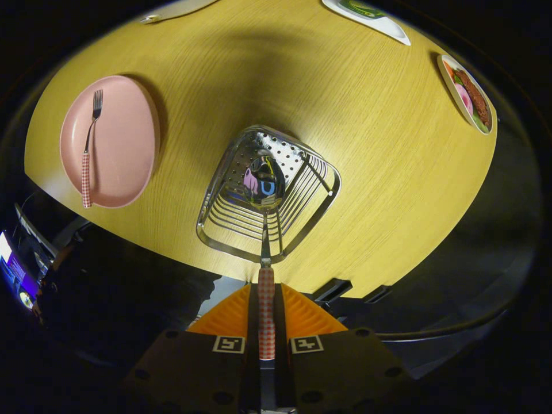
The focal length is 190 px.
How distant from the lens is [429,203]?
24.5 cm

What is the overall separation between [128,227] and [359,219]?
373 mm

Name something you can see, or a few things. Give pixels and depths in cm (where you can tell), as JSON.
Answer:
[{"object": "fork", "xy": [87, 172]}, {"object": "wire cutlery holder", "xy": [286, 146]}, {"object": "tabletop", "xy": [356, 144], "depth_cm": 19.3}, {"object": "spoon", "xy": [265, 230]}, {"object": "pink plate", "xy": [123, 144], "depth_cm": 17.2}]

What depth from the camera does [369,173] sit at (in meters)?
0.214

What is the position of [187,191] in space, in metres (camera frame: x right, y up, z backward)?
(-0.111, 0.024, -0.220)

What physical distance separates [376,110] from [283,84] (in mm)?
111

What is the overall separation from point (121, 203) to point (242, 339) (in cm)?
25.1

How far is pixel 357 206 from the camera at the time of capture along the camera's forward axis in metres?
0.241

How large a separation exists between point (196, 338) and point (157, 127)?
0.213 m

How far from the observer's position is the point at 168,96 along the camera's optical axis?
0.152m

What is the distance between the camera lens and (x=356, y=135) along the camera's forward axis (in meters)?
0.187

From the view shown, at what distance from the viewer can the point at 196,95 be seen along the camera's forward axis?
0.517 feet

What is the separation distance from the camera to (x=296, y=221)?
0.815ft

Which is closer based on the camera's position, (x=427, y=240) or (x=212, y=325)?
(x=212, y=325)

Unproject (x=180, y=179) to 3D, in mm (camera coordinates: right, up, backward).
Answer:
(-118, 40, -211)

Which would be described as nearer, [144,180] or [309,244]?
[144,180]

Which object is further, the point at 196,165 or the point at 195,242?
the point at 195,242

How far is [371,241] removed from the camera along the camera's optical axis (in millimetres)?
281
